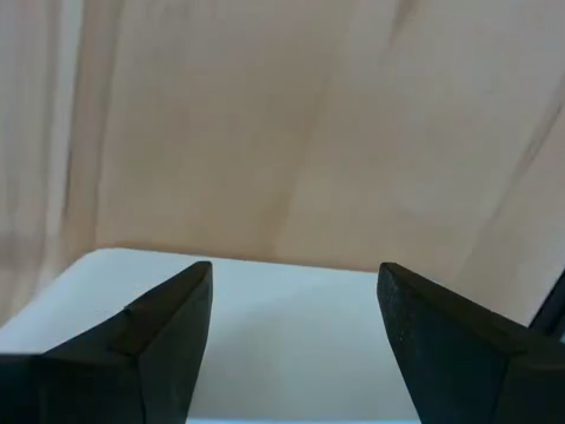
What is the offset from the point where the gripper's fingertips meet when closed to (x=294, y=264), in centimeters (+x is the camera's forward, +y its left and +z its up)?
(5.5, 0.1, -0.2)

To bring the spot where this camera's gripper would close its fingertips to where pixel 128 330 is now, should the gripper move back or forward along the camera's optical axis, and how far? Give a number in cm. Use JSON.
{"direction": "back", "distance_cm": 4.5}

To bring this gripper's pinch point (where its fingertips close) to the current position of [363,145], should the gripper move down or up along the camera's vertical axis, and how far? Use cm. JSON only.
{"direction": "up", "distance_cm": 4.6}

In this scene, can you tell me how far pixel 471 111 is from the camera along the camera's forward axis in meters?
0.148

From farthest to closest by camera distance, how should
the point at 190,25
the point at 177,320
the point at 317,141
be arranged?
the point at 317,141
the point at 190,25
the point at 177,320

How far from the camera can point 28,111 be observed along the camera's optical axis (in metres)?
0.129

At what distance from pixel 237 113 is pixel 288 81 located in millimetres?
22

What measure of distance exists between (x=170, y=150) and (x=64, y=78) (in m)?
0.042

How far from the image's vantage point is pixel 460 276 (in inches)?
7.00

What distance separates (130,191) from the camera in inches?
5.68

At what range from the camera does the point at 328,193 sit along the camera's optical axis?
0.155 meters

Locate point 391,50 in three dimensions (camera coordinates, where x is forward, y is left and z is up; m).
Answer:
(0.136, -0.038, 0.057)

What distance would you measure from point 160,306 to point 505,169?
0.486ft

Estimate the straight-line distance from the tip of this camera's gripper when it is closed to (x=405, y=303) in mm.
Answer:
30

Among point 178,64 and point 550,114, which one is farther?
point 550,114

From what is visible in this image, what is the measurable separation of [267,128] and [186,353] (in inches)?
3.49

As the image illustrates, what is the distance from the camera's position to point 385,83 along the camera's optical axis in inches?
5.53

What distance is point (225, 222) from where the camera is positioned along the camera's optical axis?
153mm

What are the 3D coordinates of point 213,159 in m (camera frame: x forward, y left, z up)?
(0.144, 0.026, 0.020)

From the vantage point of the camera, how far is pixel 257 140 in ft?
0.469

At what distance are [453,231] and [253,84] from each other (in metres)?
0.106

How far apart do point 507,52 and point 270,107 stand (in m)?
0.089

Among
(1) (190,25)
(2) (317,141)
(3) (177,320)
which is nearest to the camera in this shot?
(3) (177,320)

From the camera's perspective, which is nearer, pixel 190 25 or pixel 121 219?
pixel 190 25

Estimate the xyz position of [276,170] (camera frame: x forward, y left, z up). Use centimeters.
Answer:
(14.8, 0.3, 1.6)

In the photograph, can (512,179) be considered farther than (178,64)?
Yes

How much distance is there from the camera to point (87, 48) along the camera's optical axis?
0.124m
